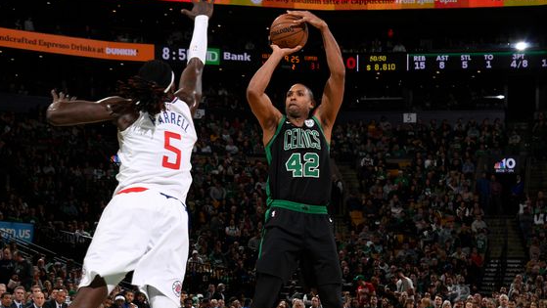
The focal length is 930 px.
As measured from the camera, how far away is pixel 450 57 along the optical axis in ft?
124

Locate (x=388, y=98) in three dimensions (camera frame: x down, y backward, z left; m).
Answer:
(-2.49, -41.63, -5.15)

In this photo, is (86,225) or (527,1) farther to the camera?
(527,1)

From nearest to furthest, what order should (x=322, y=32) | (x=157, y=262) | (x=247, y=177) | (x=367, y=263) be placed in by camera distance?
1. (x=157, y=262)
2. (x=322, y=32)
3. (x=367, y=263)
4. (x=247, y=177)

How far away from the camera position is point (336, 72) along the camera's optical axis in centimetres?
707

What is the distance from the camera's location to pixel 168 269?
17.6 ft

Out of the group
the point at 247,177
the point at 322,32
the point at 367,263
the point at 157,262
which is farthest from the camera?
the point at 247,177

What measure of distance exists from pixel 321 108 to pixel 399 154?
1174 inches

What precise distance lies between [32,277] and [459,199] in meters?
16.5

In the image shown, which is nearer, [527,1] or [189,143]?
[189,143]

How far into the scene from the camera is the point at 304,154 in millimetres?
6939

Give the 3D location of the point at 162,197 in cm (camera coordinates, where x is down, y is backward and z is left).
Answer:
(26, -551, 66)

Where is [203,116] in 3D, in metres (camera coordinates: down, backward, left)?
(-1.56, -39.04, 2.95)

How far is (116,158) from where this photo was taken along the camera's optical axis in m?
32.7

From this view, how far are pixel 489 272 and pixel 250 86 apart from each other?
79.7 ft

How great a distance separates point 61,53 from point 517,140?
17.8 metres

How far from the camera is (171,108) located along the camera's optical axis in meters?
5.83

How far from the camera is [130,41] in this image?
123 ft

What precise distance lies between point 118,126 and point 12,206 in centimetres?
2339

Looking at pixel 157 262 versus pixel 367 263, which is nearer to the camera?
pixel 157 262

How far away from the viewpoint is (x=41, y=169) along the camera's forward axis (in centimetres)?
3135

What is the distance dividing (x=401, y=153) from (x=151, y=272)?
3186 cm

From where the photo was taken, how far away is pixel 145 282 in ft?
17.3
